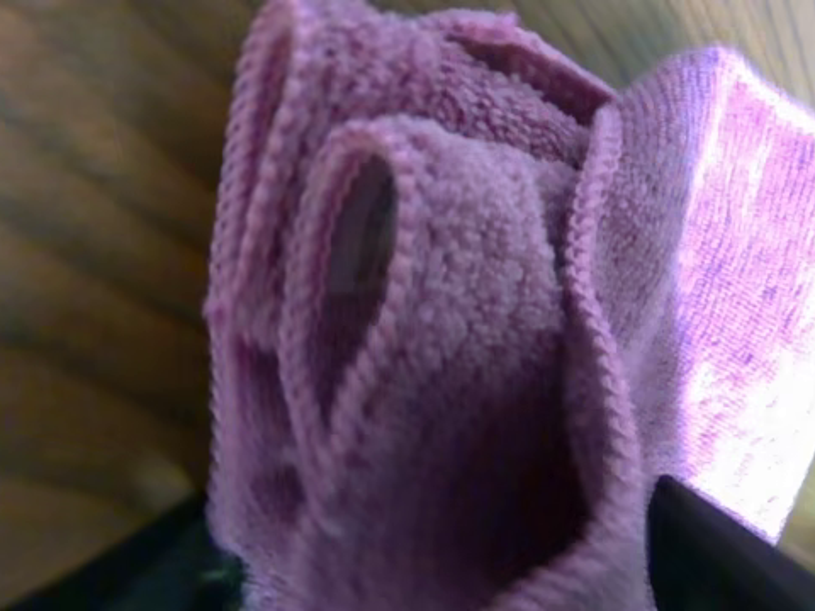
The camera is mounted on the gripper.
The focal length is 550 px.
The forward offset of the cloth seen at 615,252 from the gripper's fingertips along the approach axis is 1.4 centimeters.
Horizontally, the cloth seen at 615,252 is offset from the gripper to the right.
